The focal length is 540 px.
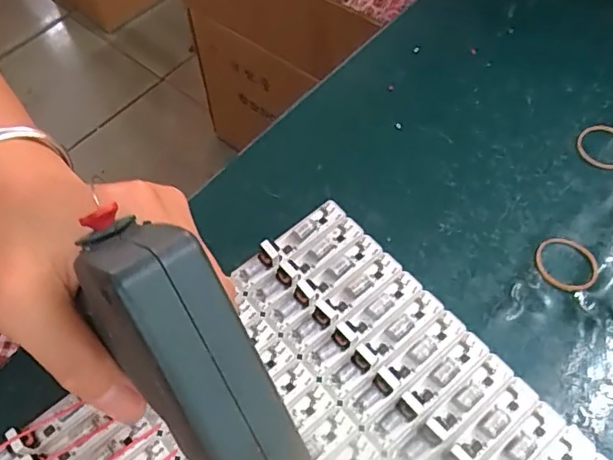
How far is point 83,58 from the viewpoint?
59.96 inches

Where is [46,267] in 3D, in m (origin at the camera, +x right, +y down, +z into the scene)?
(-0.090, 0.013, 0.182)

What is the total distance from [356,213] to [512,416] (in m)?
0.131

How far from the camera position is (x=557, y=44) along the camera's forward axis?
39.7 cm

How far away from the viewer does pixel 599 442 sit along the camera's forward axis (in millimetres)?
256

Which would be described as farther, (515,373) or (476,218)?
(476,218)

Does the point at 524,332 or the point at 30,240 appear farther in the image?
the point at 524,332

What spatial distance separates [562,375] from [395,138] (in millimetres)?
163

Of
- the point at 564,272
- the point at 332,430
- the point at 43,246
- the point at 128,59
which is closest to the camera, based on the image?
the point at 43,246

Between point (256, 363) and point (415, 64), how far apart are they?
28.7 cm

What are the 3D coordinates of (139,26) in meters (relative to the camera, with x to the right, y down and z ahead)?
(-0.452, -0.549, 1.438)

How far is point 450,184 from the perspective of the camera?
32.6cm

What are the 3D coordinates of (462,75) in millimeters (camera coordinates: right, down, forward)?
(102, -102, 363)

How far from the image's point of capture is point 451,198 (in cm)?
32.1

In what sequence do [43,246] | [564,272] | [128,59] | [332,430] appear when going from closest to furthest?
1. [43,246]
2. [332,430]
3. [564,272]
4. [128,59]

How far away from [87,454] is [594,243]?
28.5 centimetres

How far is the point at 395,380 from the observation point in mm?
258

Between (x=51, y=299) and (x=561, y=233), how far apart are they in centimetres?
26.3

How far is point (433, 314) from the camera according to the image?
0.286 meters

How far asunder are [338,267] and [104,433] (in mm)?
143

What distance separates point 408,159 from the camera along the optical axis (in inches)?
13.14

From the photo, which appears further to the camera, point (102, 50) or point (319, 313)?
point (102, 50)

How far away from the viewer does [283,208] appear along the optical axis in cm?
31.9
